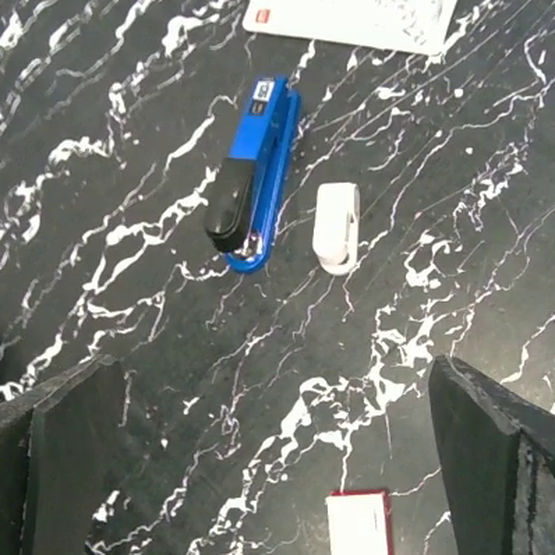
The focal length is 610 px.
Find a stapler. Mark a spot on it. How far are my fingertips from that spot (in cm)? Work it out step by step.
Where the fingertips would meet: at (271, 369), depth: about 14.9 cm
Stapler: at (251, 176), depth: about 42.7 cm
Ahead = object depth - fingertip depth = 42.7 - 14.9 = 27.8 cm
Right of the fingertips: about -2.9 cm
Down from the fingertips: about -10.3 cm
Distance = sqrt(ahead^2 + right^2 + down^2) = sqrt(27.8^2 + (-2.9)^2 + (-10.3)^2) = 29.8 cm
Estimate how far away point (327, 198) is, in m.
0.432
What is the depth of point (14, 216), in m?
0.545
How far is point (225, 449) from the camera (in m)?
0.445
